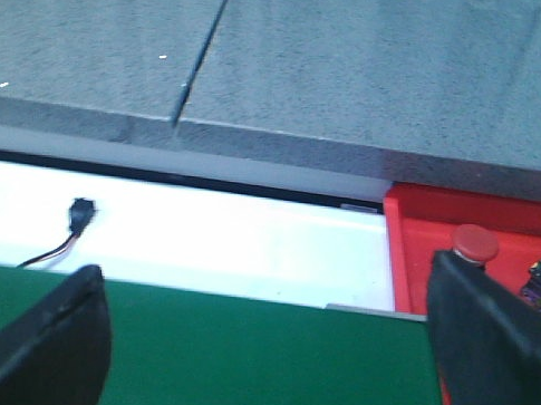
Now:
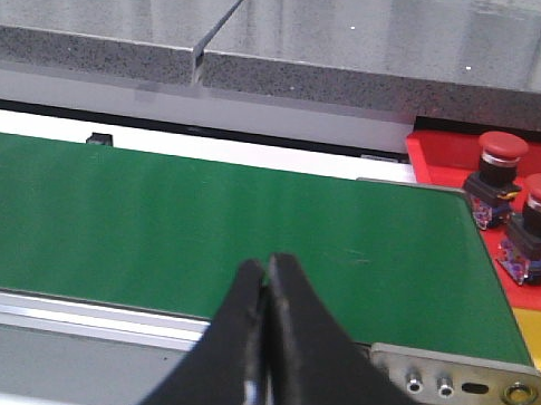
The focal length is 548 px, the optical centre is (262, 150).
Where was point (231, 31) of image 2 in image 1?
[209, 78]
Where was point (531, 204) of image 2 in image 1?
hidden
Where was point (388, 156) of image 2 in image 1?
[368, 205]
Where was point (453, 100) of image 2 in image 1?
[431, 170]
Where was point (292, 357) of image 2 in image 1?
on the gripper
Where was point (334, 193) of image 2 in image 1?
[303, 335]
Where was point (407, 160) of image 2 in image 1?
[386, 210]
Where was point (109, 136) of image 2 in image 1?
[91, 203]
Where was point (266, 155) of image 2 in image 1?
[246, 212]
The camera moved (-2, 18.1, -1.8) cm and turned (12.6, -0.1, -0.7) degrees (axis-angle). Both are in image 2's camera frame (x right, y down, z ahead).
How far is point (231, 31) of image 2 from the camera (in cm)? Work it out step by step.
Match in image 1: (209, 78)
Lens distortion: small
With the camera's turn undone = (209, 78) rotated by (-12.6, 0.1, 0.7) degrees = (210, 198)
Disparity in y = 198 - 31 = 167 px
Pixels from centre = 198 - 150 = 48 px
Depth = (focal length * move down - pixels from centre * move ahead) / disparity = (548 * 18.1 - 48 * (-1.8)) / 167 = (9918.8 - (-86.4)) / 167 = 10005.2 / 167 = 59.9 cm
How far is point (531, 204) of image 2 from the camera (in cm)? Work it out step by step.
Match in image 1: hidden, so can't triangulate
Estimated depth ~ 38.7 cm
